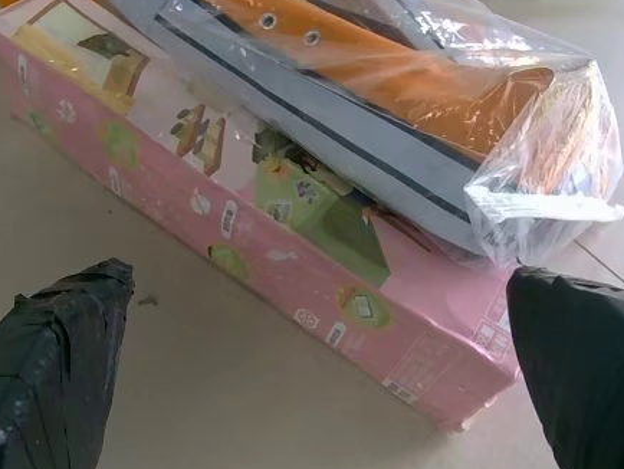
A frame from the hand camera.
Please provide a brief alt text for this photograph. A long pink printed box lies on a pale floor with a clear plastic bag of grey and orange items on top of it.
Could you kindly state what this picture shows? The picture shows a long pink cardboard box with printed illustrations on a light-coloured floor, partly covered by grey and orange items in clear plastic, with two black-wrapped gripper fingers at the left and right edges.
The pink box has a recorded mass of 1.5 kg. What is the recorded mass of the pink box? 1.5 kg
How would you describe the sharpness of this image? Somewhat soft and slightly blurred.
Please report how much more distance separates the camera from point x=419, y=121 than from point x=567, y=301. around 0.096 m
